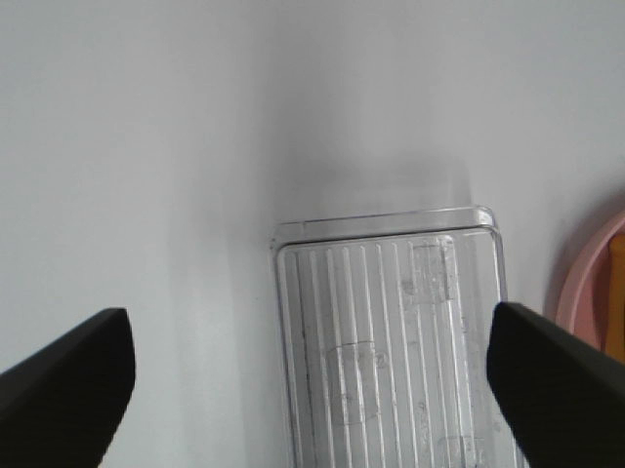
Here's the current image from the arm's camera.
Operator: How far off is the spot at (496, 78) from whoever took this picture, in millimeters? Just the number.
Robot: 335
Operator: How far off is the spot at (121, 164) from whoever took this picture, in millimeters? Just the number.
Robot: 302
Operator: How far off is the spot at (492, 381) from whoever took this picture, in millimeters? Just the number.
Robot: 120
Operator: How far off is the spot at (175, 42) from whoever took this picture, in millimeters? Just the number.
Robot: 308
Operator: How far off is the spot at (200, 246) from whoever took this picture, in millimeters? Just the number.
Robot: 307
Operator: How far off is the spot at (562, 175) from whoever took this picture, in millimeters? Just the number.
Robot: 340
